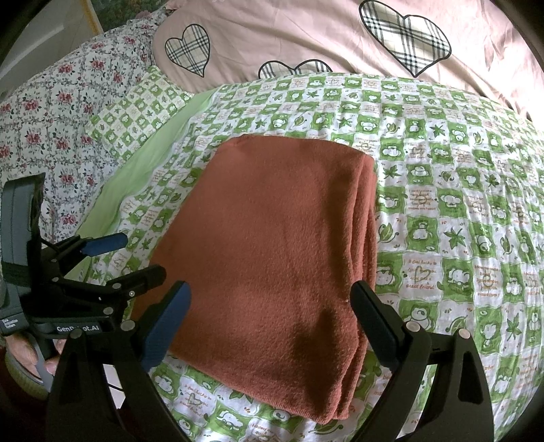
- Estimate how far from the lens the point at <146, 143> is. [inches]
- Roughly 21.2in from the viewpoint.
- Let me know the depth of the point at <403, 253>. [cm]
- 17.4cm, roughly.
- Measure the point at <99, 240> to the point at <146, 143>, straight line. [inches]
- It comes to 19.5in.
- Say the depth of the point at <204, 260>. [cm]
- Somewhere near 19.4cm.
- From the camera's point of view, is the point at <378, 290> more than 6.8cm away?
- yep
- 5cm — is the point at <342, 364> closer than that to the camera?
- nope
